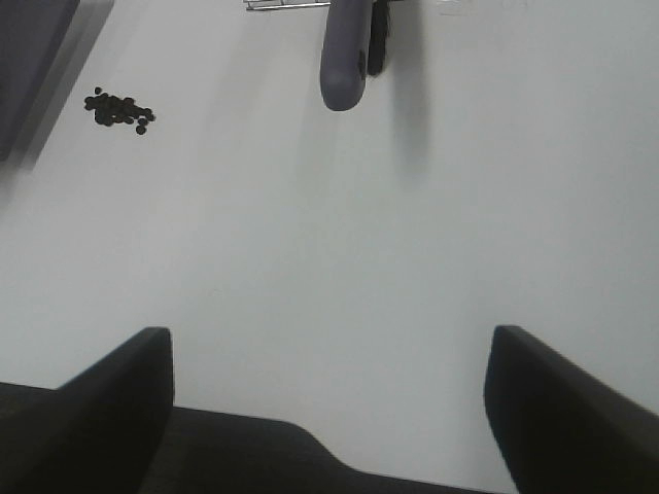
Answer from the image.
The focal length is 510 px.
Depth estimate for the surface at (564,259), please. Measure in cm. Round it. Digits only. -> 38
From this vantage point, how far off is the surface at (238,80)? Measure in cm. Round it. Digits only. -> 51
camera to the surface at (60,425) longer than camera to the surface at (579,316)? Answer yes or no. -> No
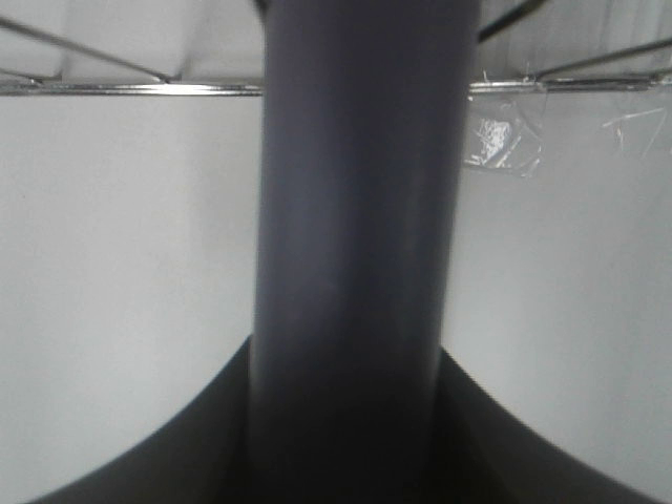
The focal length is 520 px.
Depth estimate for the surface at (607,282), please. Measure in cm. Round it. Digits only. -> 19
From this vantage point, how far off is the surface at (20,408)? Measure in cm. Round it. Digits only. -> 20
camera to the surface at (30,273) longer than camera to the surface at (371,117)? Answer yes or no. -> Yes
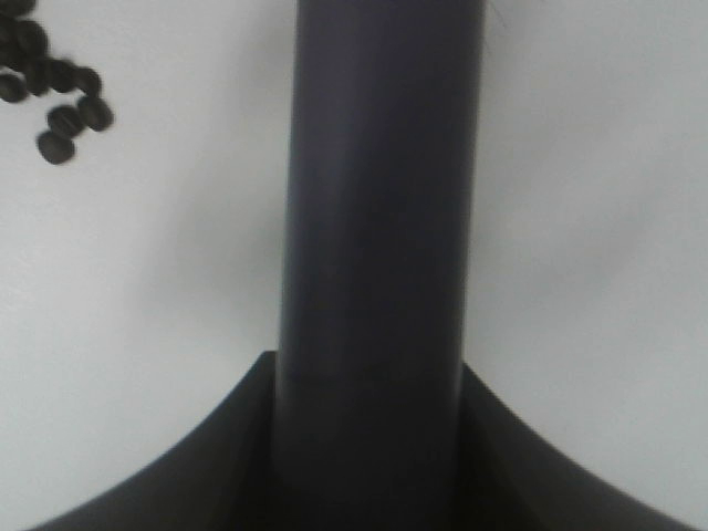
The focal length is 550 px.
Depth estimate for the surface at (695,489), please. Measure in cm. Round it. Digits only. -> 26
From this vantage point, how far off is the surface at (336,343)? Measure in cm. Round it. Digits only. -> 8
camera to the surface at (488,374) longer than camera to the surface at (346,254)? Answer yes or no. -> Yes
